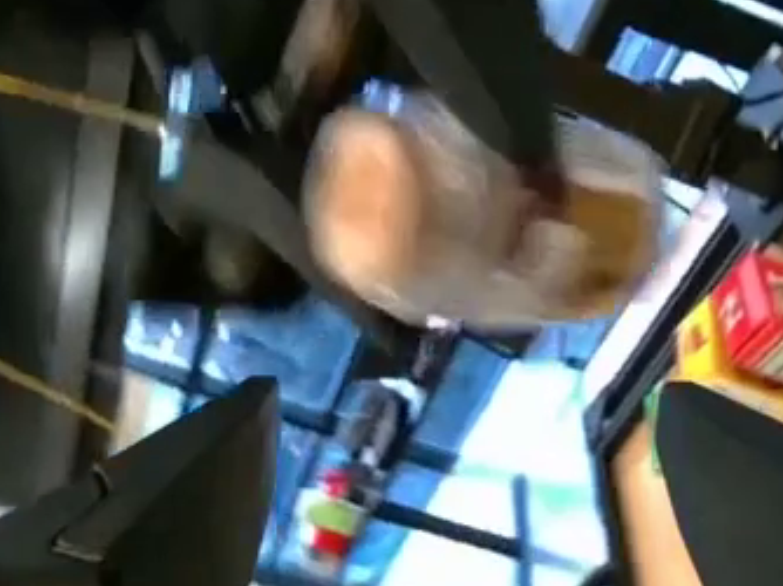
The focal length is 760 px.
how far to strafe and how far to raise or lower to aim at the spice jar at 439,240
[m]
The end effector points straight at the spice jar at 439,240 after shifting 0.003 m to the left and 0.018 m up.
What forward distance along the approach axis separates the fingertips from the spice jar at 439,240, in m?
The forward offset of the spice jar at 439,240 from the gripper's fingertips along the tool axis is 0.025 m.
